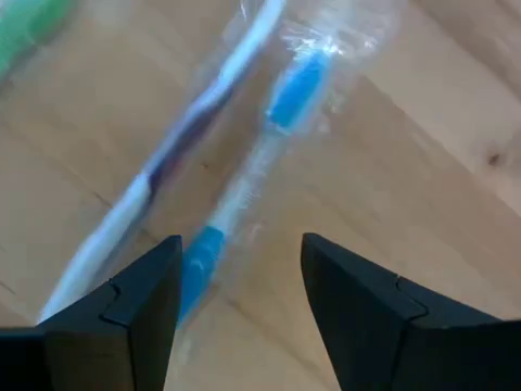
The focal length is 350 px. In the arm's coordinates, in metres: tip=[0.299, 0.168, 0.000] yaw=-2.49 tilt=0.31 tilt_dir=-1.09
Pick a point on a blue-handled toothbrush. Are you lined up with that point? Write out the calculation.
Blue-handled toothbrush: pixel (228, 212)
Going straight down, the gripper lands at: (244, 244)
Error right in the image ≈ -0.005 m
Error up in the image ≈ 0.011 m
Image right, in the arm's axes = (cos(yaw), sin(yaw)) = (cos(-2.49), sin(-2.49)) = (-0.795, -0.606)
Image up, in the arm's axes = (-sin(yaw), cos(yaw)) = (0.606, -0.795)
Move = error right × image right + error up × image up = -0.005 × (-0.795, -0.606) + 0.011 × (0.606, -0.795) = (0.011, -0.006) m
New position = tip + move = (0.299, 0.168) + (0.011, -0.006) = (0.310, 0.162) m
Distance to move = √(0.011² + (-0.006)²) = 0.013 m
Lined up (within 0.02 m)? 0.013 < 0.02, so yes
